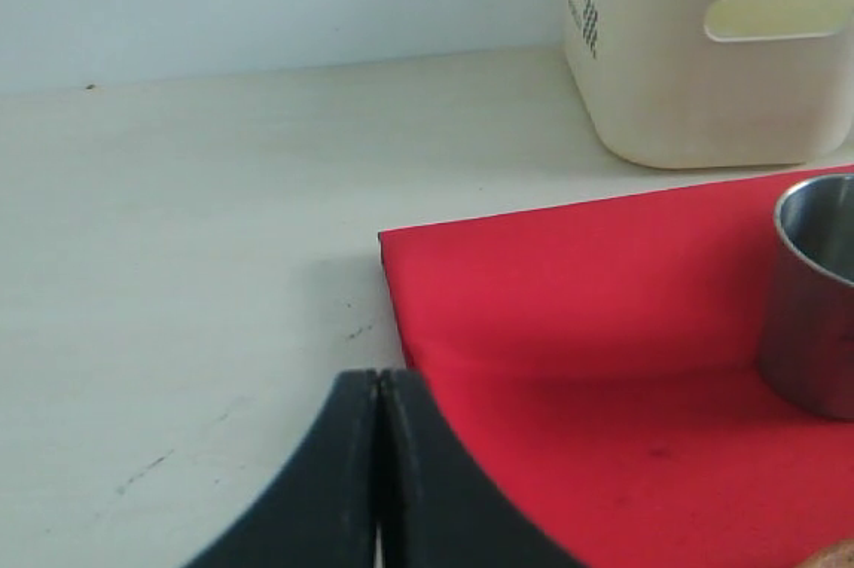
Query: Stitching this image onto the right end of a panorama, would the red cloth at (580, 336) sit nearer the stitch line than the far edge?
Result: No
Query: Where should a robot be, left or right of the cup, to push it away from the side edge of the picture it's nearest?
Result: Right
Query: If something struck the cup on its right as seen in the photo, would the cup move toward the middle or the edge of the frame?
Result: The middle
